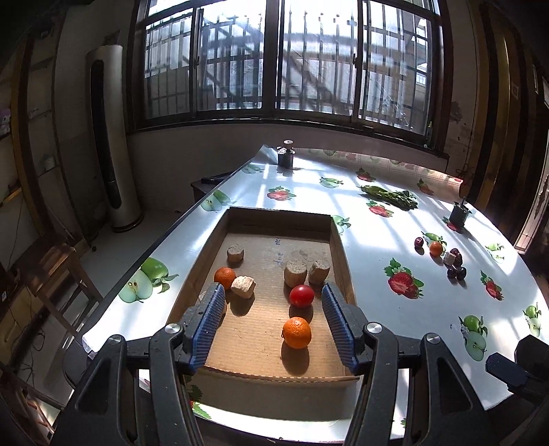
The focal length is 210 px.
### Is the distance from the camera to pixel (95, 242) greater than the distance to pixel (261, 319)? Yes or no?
Yes

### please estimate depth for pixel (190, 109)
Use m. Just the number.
1.40

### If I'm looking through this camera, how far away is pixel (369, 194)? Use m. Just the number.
0.57

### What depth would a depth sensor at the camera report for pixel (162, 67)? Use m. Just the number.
1.23

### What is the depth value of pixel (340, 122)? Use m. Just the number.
1.27

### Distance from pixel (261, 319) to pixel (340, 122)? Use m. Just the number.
1.42

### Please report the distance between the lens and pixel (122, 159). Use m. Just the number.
1.39

